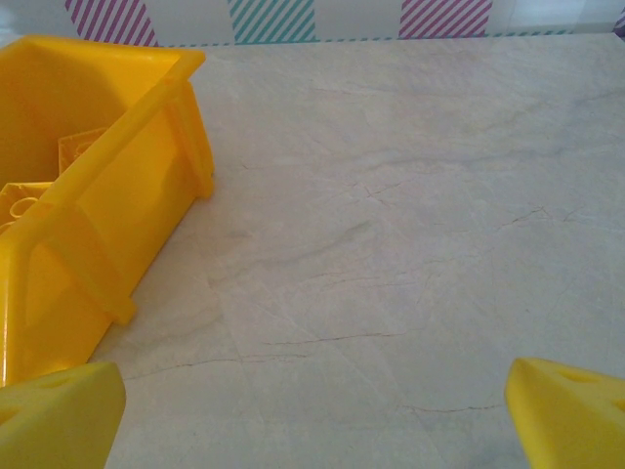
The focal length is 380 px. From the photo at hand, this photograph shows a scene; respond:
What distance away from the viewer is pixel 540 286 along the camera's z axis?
7.37 inches

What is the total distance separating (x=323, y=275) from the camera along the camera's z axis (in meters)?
0.20

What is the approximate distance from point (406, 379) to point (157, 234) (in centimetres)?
14.5

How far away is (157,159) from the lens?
0.19 metres

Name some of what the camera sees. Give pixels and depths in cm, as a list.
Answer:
- yellow-orange bin [108, 216]: 16.3 cm

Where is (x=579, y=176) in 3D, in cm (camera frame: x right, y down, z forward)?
(16.9, -3.7, 23.6)

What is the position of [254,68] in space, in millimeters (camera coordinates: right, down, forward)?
(-50, -154, 354)

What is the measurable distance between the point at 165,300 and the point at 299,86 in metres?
0.22

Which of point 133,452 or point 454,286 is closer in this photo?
point 133,452

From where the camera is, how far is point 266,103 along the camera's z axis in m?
0.31

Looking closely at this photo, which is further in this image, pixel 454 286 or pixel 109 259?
pixel 454 286

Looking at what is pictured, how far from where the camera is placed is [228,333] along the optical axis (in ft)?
0.59

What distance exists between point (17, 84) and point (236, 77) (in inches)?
6.81

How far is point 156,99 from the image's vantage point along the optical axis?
17.5 centimetres

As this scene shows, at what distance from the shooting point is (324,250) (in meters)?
0.21

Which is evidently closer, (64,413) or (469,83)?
(64,413)

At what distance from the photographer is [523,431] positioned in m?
0.09
